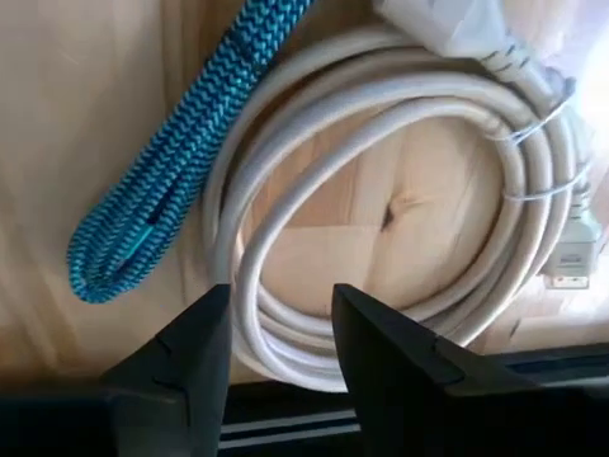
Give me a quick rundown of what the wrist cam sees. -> A coiled white cable with molded connectors lies on a light wood surface, with a folded, patterned braided cord to its upper left. Two dark gripper fingers reach in from the bottom, over the lower part of the coil. A dark strip runs along the bottom edge of the wood.
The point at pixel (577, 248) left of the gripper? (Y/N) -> N.
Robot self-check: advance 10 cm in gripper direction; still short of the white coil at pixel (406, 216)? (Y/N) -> N.
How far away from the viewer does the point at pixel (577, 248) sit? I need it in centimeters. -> 17 cm.
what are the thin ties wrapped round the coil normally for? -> keeping the cable bundled
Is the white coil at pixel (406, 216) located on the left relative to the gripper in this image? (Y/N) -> N.
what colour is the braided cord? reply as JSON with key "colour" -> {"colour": "teal with dark markings"}
